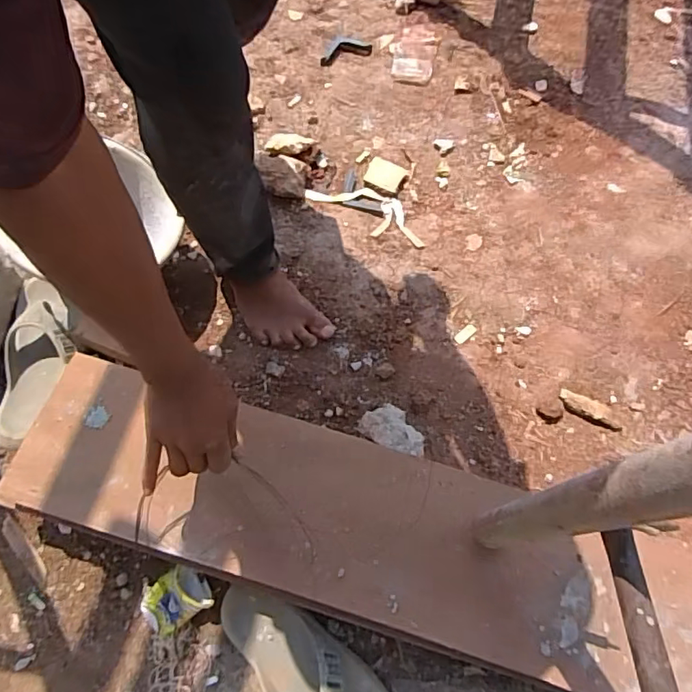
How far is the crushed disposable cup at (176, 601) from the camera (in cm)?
71.0
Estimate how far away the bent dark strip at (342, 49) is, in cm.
113.4
